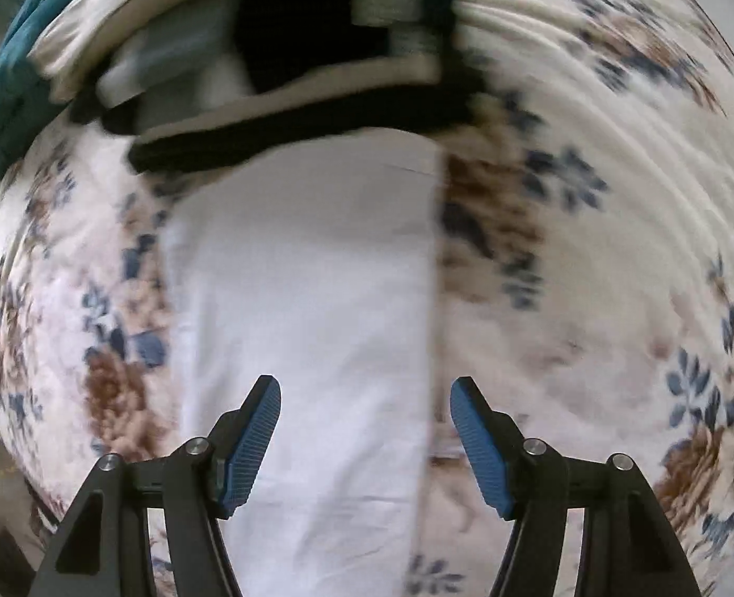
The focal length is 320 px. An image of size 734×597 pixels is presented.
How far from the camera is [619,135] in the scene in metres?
0.197

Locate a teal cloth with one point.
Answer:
(16, 62)

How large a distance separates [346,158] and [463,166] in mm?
86

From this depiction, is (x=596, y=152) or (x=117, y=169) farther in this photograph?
(x=117, y=169)

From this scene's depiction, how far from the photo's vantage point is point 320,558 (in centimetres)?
16.2

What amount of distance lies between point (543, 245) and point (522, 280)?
0.033 m

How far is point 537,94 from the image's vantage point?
0.694 feet

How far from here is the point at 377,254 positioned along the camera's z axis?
0.200 m

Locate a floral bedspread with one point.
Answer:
[604,267]

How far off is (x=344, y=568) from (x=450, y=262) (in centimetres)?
22.1

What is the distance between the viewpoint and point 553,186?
0.206 m

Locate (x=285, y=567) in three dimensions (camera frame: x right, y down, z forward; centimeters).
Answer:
(-5.8, 19.2, 16.4)

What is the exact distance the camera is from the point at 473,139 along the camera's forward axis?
0.711ft

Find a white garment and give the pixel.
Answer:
(304,277)

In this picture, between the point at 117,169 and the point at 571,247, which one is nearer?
the point at 571,247

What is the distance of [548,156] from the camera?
20.7cm

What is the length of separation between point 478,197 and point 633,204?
0.479ft

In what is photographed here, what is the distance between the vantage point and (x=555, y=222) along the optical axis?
20.4 cm

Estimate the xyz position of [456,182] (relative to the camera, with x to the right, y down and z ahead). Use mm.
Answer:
(64, -83, 213)
